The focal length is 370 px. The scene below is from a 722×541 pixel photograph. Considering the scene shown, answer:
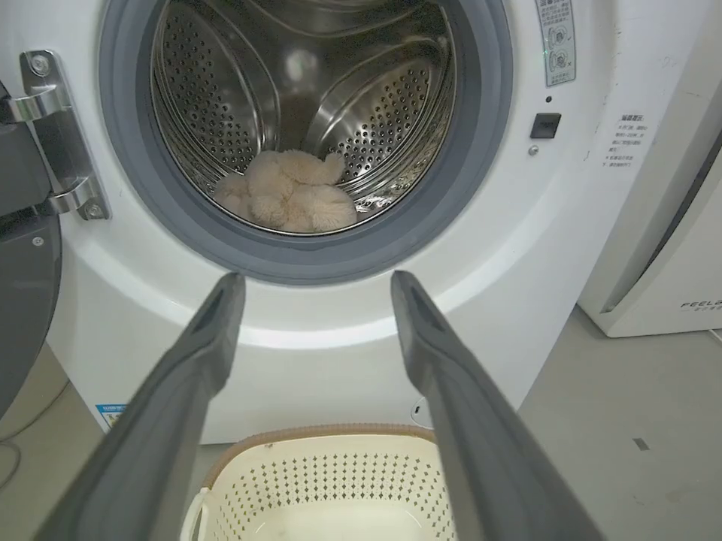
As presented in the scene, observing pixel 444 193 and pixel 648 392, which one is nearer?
pixel 444 193

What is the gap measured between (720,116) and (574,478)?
57.2 centimetres

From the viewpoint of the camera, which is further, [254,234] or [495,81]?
[254,234]

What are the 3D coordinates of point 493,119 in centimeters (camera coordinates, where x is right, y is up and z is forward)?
(11.3, 12.9, 31.8)

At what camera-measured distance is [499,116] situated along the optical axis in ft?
1.041

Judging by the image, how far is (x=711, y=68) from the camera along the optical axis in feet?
1.738

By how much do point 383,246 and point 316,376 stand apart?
0.632 feet

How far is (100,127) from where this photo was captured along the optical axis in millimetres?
274

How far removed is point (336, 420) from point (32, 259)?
0.414 m

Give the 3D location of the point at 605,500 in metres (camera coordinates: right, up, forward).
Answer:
(0.346, -0.328, 0.540)

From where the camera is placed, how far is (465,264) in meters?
0.413

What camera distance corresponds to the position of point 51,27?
0.754ft

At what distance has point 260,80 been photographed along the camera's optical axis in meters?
0.489

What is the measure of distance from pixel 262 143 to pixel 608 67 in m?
0.426

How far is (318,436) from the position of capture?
43.4 centimetres

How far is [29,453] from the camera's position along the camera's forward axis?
52.0 centimetres

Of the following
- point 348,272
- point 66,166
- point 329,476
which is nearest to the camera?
point 66,166

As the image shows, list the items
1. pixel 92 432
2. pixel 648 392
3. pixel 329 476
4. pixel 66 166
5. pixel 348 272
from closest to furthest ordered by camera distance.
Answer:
pixel 66 166
pixel 348 272
pixel 329 476
pixel 92 432
pixel 648 392

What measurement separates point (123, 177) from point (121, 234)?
0.060 metres

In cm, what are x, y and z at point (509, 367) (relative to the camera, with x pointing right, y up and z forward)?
(19.4, -12.8, 50.3)

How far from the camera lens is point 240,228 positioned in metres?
0.422

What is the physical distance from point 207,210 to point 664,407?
820mm

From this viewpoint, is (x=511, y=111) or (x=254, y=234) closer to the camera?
(x=511, y=111)
